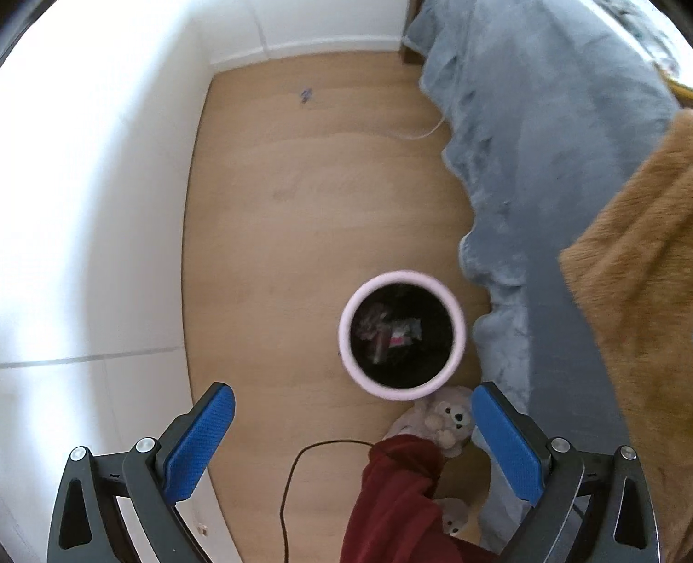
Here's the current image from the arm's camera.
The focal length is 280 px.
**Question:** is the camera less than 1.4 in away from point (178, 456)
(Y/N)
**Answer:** N

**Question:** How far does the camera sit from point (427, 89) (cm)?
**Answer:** About 52 cm.

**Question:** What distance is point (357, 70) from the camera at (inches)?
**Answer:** That's 28 in.

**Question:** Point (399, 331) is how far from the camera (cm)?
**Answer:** The camera is 50 cm from point (399, 331).

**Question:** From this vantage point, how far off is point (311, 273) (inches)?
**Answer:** It's about 25 in away.

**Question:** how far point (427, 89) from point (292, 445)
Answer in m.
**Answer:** They're about 0.87 m apart.

